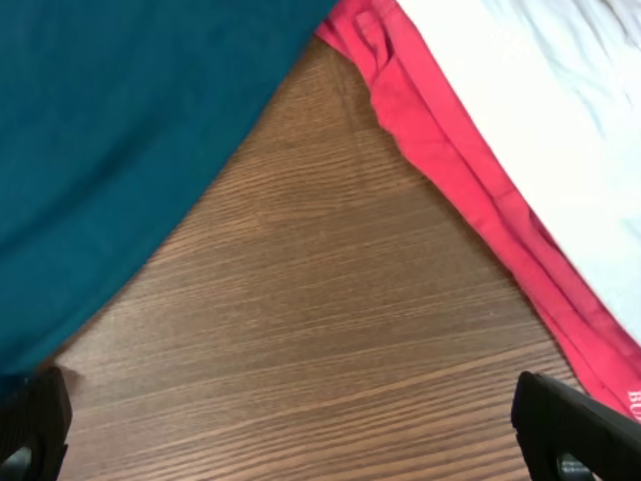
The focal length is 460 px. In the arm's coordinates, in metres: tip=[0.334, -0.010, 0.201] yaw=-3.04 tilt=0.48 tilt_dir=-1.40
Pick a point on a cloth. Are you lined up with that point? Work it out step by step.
Cloth: pixel (634, 169)
Where the gripper would land: (314, 292)
Error right in the picture: about 0.188 m
Error up in the picture: about 0.076 m
Picture right, in the arm's axes = (cos(yaw), sin(yaw)) = (cos(-3.04), sin(-3.04)) = (-0.995, -0.101)
Picture up, in the arm's axes = (-sin(yaw), cos(yaw)) = (0.101, -0.995)
Move = error right * picture right + error up * picture up = 0.188 * (-0.995, -0.101) + 0.076 * (0.101, -0.995) = (-0.179, -0.095) m
New position = tip + move = (0.334, -0.010) + (-0.179, -0.095) = (0.155, -0.105) m
Length of the move = sqrt((-0.179)^2 + (-0.095)^2) = 0.203 m
Lined up (within 0.02 m)? 0.203 >= 0.02, so no
